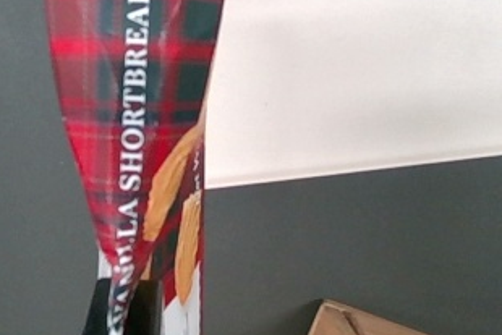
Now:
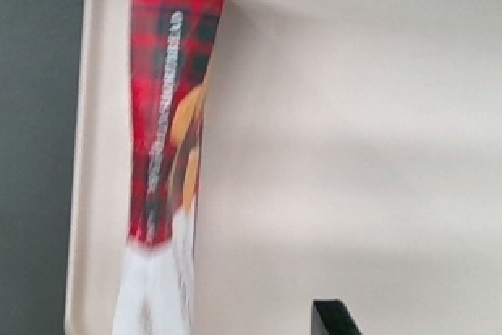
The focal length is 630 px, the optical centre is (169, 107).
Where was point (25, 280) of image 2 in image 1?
[64, 143]
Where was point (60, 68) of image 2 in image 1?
out of view
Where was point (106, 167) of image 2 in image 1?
hidden
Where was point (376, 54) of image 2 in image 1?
out of view
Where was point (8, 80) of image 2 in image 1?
out of view
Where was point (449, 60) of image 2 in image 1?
out of view
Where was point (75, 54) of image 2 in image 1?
out of view
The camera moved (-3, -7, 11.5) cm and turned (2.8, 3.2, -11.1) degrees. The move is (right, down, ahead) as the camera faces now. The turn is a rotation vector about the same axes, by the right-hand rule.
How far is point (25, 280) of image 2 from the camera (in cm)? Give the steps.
Same point in image 1: (64, 143)
Lens distortion: small
Corrected for the turn = (64, 143) rotated by (-2.8, -3.2, 11.1) degrees = (19, 150)
Disparity in y = 150 - 280 = -130 px
Pixels from centre = 150 - 107 = 43 px
Depth = (focal length * move down - pixels from centre * move ahead) / disparity = (630 * (-7) - 43 * 11.5) / (-130) = (-4410 - 494.5) / (-130) = -4904.5 / (-130) = 37.7 cm
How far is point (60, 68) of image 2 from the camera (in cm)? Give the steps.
Same point in image 1: out of view, so can't triangulate
Estimated depth ≈ 36.5 cm
